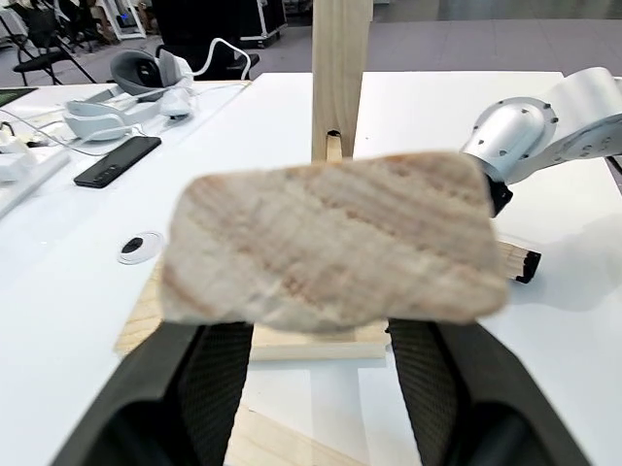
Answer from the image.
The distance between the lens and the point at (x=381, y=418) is 223 millimeters.
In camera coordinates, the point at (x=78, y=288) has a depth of 349 millimeters.
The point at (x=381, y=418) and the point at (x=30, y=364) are 339 millimeters apart.
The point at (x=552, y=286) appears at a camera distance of 281 millimeters.
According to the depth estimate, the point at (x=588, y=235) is 317 millimeters from the camera.
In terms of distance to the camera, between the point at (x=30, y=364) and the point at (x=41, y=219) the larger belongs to the point at (x=41, y=219).
